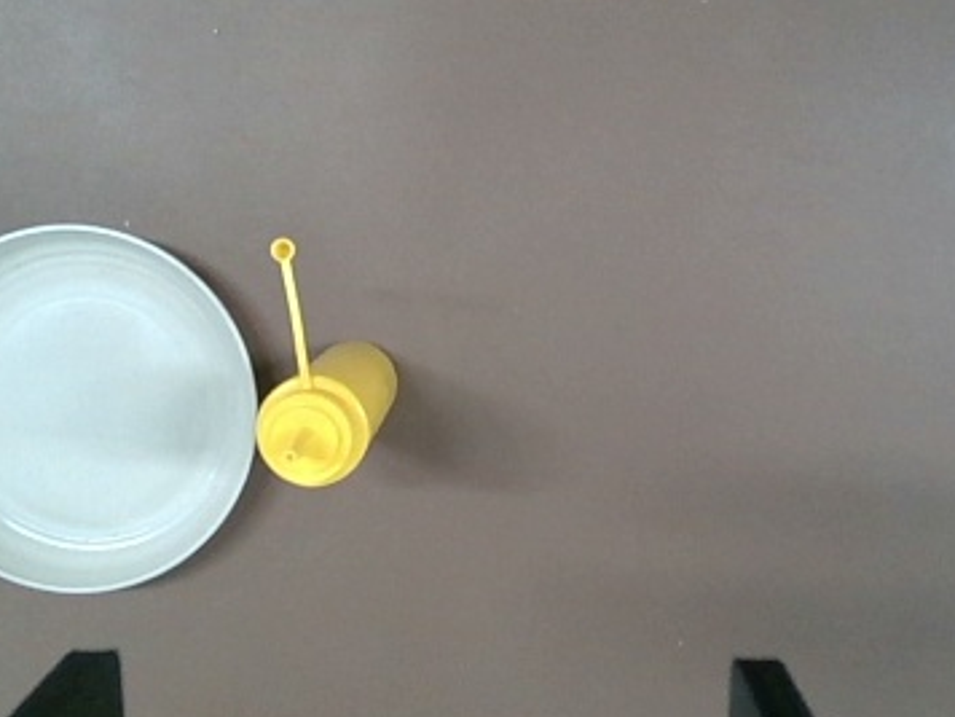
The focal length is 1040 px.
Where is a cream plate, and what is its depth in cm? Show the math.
Position in the image: (71, 377)
Edges: (71, 226), (71, 592)
Size in the image = 592 - 226 = 366 px
Actual size ≈ 19.8 cm
Distance = focal length × actual size / size in the image = 1040 × 19.8 / 366 = 56.3 cm
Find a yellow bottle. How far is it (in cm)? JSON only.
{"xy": [320, 420], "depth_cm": 42.9}
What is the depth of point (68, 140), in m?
0.56
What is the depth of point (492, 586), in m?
0.59
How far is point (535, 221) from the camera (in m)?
0.57
